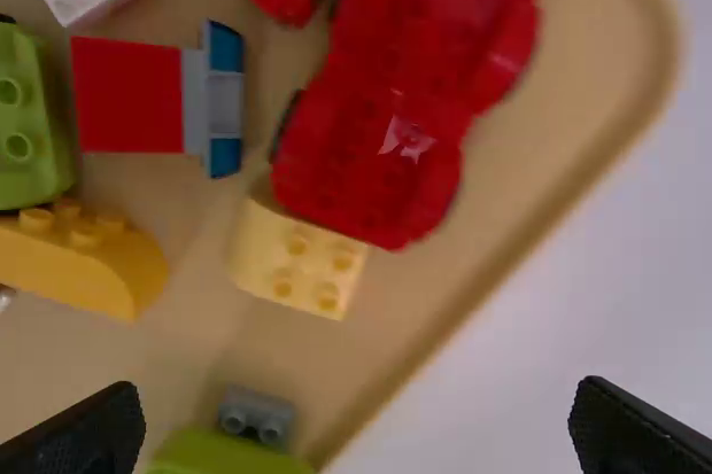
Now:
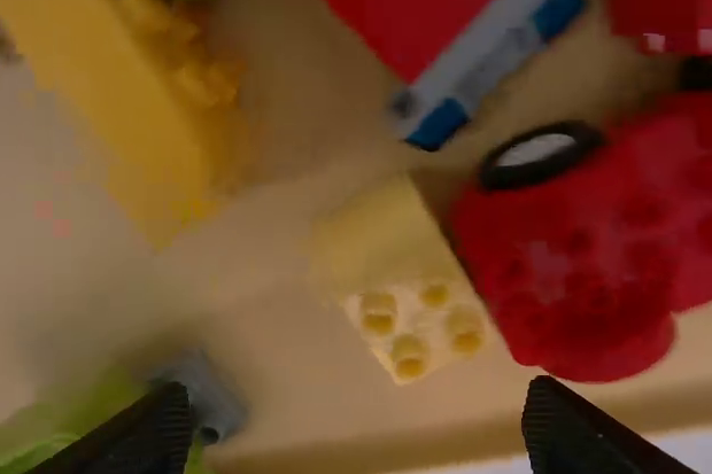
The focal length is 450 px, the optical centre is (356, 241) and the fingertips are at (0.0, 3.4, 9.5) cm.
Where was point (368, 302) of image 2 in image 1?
[271, 283]
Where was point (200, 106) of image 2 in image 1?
[95, 247]
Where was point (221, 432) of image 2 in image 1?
[277, 429]
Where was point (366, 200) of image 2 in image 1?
[237, 227]
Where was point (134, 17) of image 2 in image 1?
[32, 227]
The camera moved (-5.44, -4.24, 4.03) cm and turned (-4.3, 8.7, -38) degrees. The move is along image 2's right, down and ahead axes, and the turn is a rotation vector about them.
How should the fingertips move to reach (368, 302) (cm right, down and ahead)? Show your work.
Same point in image 1: (271, 283)
Lens distortion: small
Corrected for the turn = (271, 283) rotated by (4.3, -8.7, 38) degrees = (205, 166)
Shift in x = 205 − 368 = -163 px
Pixels from centre = 205 − 356 = -151 px
Depth = (focal length × move right − pixels from centre × move ahead) / shift = (450 × (-5.44) − (-151) × 4.03) / (-163) = (-2448 − (-608.53)) / (-163) = -1839.47 / (-163) = 11.3 cm
Right of the camera = (x − centre x) × depth / focal length = (368 − 356) × 11.3 / 450 = 0.3 cm
Down from the camera = (y − centre y) × depth / focal length = (302 − 241) × 11.3 / 450 = 1.5 cm
Offset = (right, down, depth) − fingertips = (0.3, 1.5, 11.3) − (0.0, 3.4, 9.5) = (0.3, -1.9, 1.8) cm
Would the fingertips close on that exact spot? no
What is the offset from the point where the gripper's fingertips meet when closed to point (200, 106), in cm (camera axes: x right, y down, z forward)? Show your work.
Same point in image 1: (95, 247)
Lens distortion: small
Corrected for the turn = (95, 247) rotated by (4.3, -8.7, 38) degrees = (65, 9)
Shift in x = 65 − 200 = -135 px
Pixels from centre = 65 − 356 = -291 px
Depth = (focal length × move right − pixels from centre × move ahead) / shift = (450 × (-5.44) − (-291) × 4.03) / (-135) = (-2448 − (-1172.73)) / (-135) = -1275.27 / (-135) = 9.4 cm
Right of the camera = (x − centre x) × depth / focal length = (200 − 356) × 9.4 / 450 = -3.3 cm
Down from the camera = (y − centre y) × depth / focal length = (106 − 241) × 9.4 / 450 = -2.8 cm
Offset = (right, down, depth) − fingertips = (-3.3, -2.8, 9.4) − (0.0, 3.4, 9.5) = (-3.3, -6.2, -0.1) cm
Would the fingertips close on that exact spot? no
